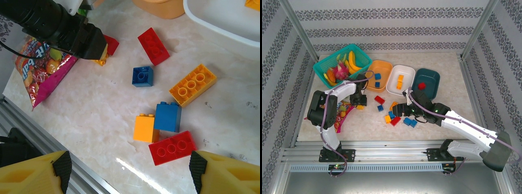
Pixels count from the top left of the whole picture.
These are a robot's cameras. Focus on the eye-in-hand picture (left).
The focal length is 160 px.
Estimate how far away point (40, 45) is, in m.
0.403
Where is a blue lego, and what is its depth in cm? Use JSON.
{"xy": [167, 116], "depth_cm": 23.3}
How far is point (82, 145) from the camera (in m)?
0.334
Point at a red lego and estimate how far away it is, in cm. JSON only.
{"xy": [172, 147], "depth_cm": 22.9}
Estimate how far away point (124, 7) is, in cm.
36.7
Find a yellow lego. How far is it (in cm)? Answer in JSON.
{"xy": [144, 128], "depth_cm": 24.6}
